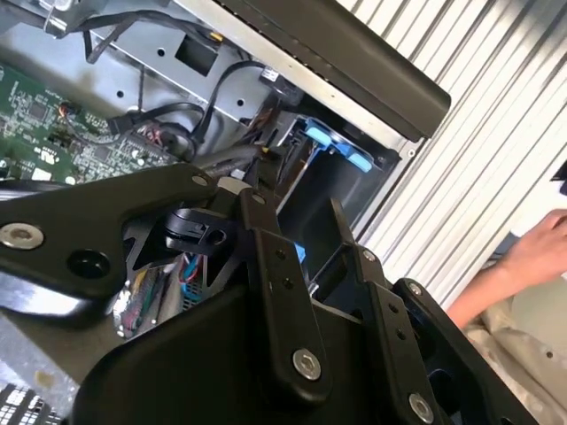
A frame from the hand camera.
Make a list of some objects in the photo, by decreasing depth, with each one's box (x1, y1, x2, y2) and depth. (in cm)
1. green circuit board: [0, 63, 176, 184]; 30.4 cm
2. black cable: [62, 115, 132, 146]; 30.2 cm
3. black cable: [106, 102, 204, 135]; 28.9 cm
4. multicolored wire bundle: [179, 254, 202, 302]; 27.6 cm
5. black cable: [235, 128, 263, 145]; 26.2 cm
6. black cable: [193, 61, 265, 143]; 25.8 cm
7. black cable: [65, 10, 213, 39]; 21.6 cm
8. black cable: [82, 31, 93, 61]; 20.4 cm
9. black cable: [82, 18, 136, 65]; 19.2 cm

